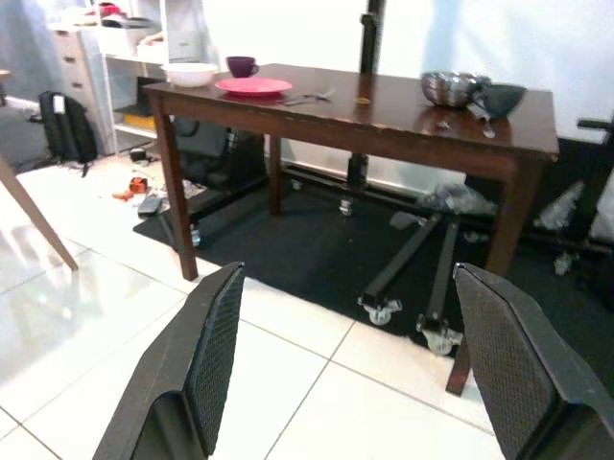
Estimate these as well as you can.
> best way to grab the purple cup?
Gently around its sides, keeping it upright.
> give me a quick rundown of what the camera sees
A dark wooden table with dishes and utensils on top stands on a floor of light tiles, partly over a black mat. Behind and under it are black frames on caster wheels, with shelving and a backpack off to the left. Two dark gripper fingers show at the bottom of the view.
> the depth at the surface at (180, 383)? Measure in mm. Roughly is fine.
67 mm
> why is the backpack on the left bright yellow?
It isn't, the backpack is black.
